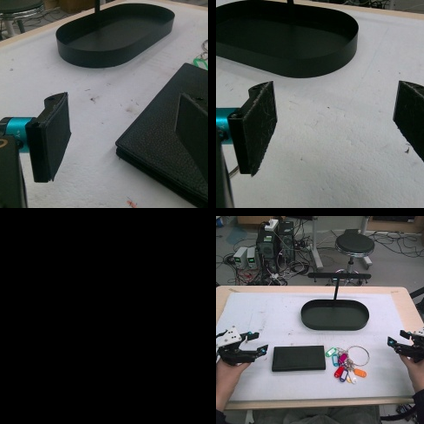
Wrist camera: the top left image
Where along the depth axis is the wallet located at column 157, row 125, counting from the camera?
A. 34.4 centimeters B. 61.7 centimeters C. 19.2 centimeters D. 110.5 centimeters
C

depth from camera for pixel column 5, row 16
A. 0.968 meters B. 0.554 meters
A

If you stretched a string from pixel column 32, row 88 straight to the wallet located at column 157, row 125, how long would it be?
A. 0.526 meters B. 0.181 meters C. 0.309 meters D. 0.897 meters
B

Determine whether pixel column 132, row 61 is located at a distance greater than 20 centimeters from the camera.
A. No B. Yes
B

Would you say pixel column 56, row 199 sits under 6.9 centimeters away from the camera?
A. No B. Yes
A

